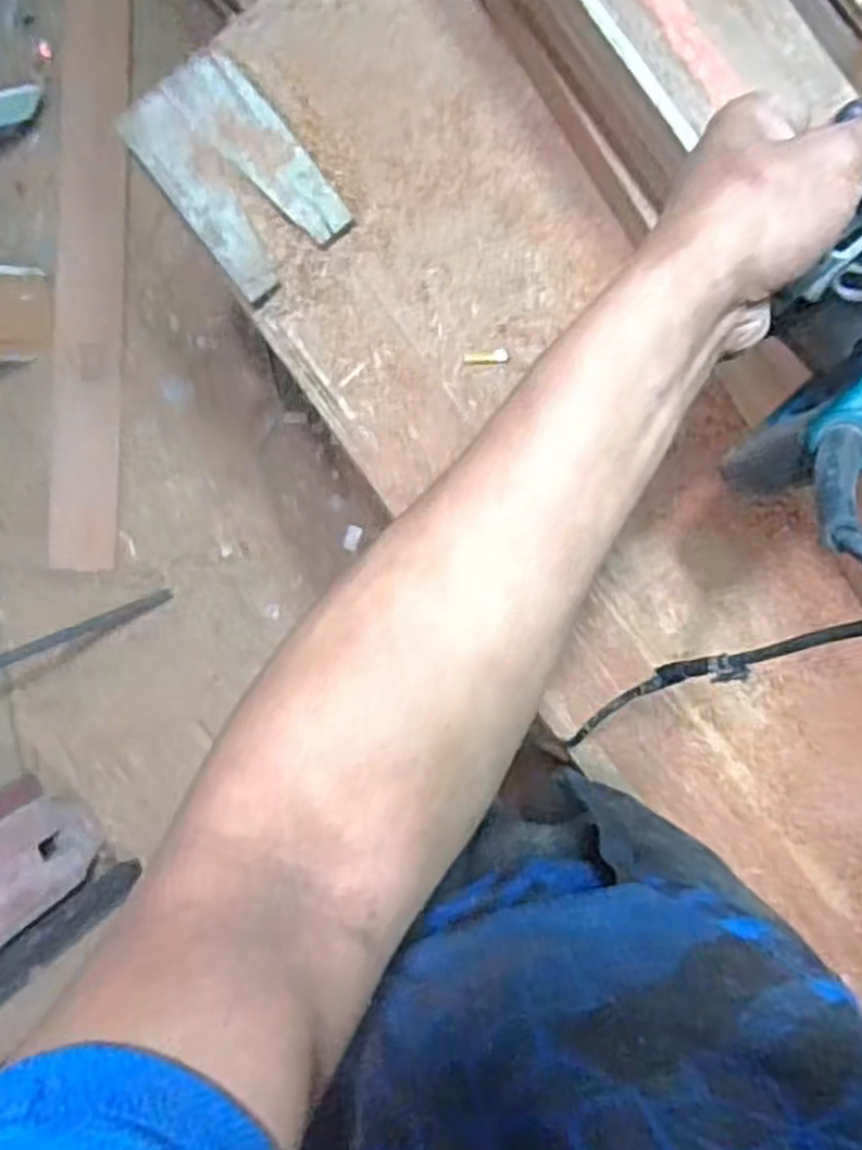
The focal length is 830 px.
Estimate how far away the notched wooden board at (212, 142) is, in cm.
71.3
